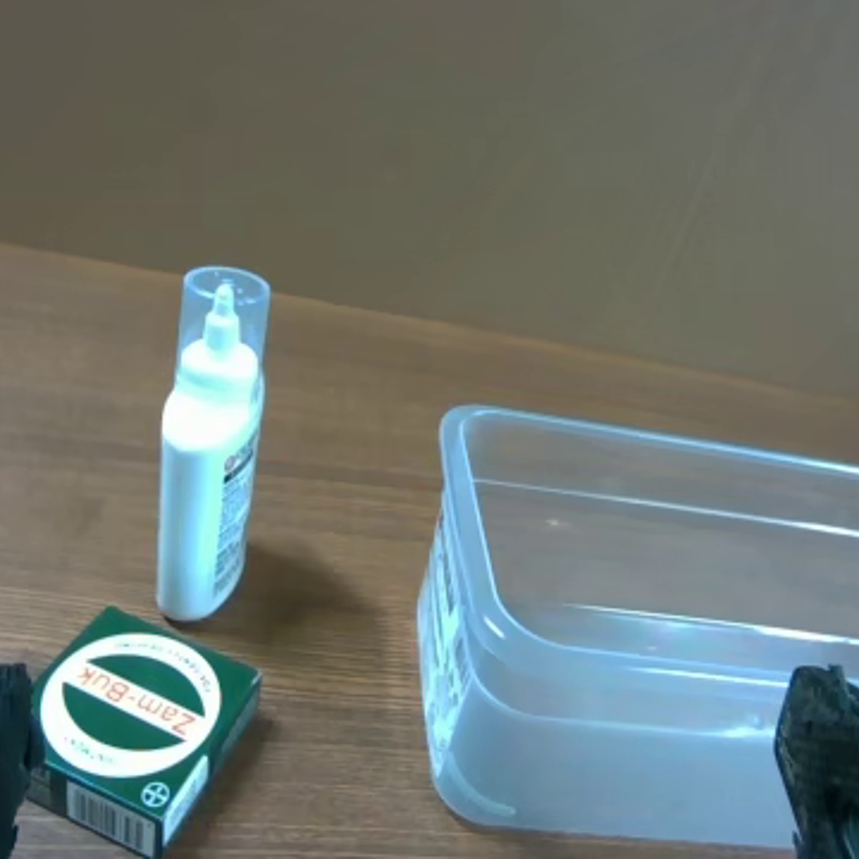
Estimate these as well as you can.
Q1. Which way does the white bottle seen at x=211, y=416 travel if it's shoved outward, away from the photo's middle, right or left?
A1. left

Q2. In an upside-down mirrored copy of this picture, flipped only top to bottom, which half holds the white bottle seen at x=211, y=416: right or left?
A2. left

Q3. If every pixel's y were replaced by height minus y, which side would the green Zam-Buk box seen at x=141, y=695 land on, right or left?
A3. left

